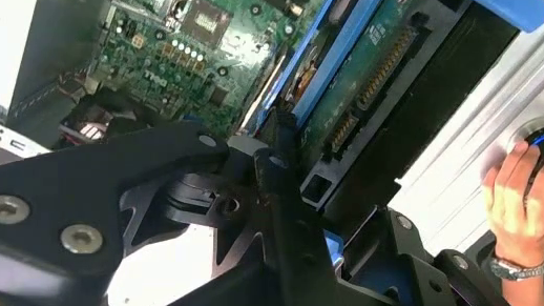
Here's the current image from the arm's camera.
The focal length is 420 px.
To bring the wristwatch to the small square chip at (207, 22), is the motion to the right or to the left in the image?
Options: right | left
left

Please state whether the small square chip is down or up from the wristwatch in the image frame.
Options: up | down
up

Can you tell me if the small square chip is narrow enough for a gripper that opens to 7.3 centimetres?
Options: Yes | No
Yes

